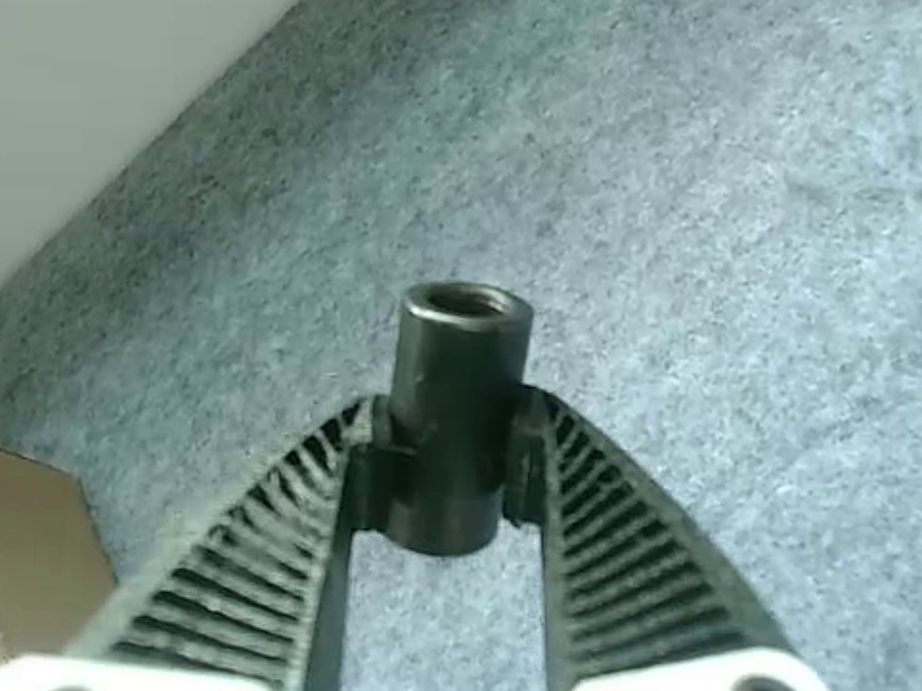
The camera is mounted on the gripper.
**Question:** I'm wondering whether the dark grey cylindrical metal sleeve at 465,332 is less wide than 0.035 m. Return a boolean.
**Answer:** true

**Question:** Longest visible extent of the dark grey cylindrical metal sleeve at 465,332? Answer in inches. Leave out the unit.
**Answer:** 1.5

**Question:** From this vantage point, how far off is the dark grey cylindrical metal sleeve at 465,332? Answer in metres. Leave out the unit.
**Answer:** 0.109

